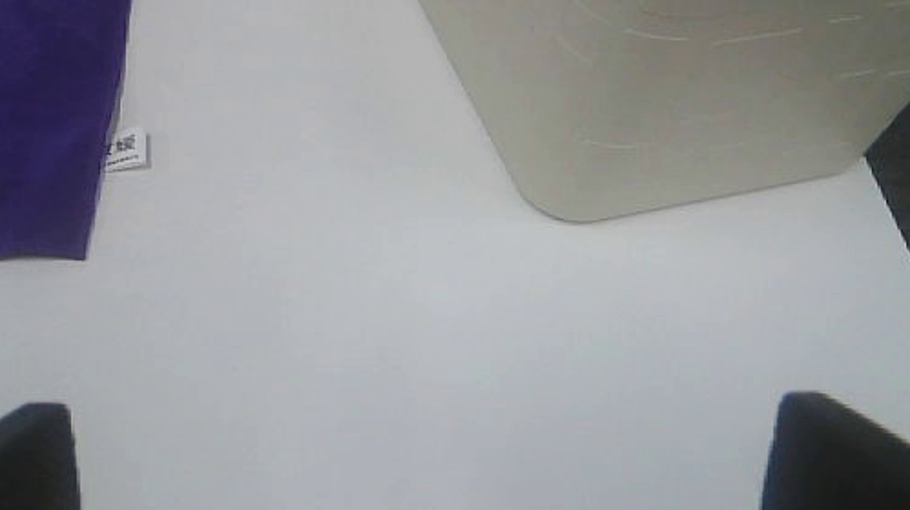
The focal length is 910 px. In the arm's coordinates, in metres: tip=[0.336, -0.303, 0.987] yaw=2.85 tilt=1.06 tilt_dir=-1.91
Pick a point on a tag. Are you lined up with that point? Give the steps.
Tag: at (126, 150)
Where the gripper would land if lowered straight down: below the picture
Error right in the picture ≈ -0.117 m
Error up in the picture ≈ 0.270 m
Picture right, in the arm's axes = (cos(yaw), sin(yaw)) = (cos(2.85), sin(2.85)) = (-0.958, 0.287)
Picture up, in the arm's axes = (-sin(yaw), cos(yaw)) = (-0.287, -0.958)
Move = error right × picture right + error up × picture up = -0.117 × (-0.958, 0.287) + 0.270 × (-0.287, -0.958) = (0.035, -0.292) m
Target = tip + move = (0.336, -0.303) + (0.035, -0.292) = (0.371, -0.595) m
Length of the move = √(0.035² + (-0.292)²) = 0.294 m
Lined up (within 0.02 m)? 0.294 ≥ 0.02, so no
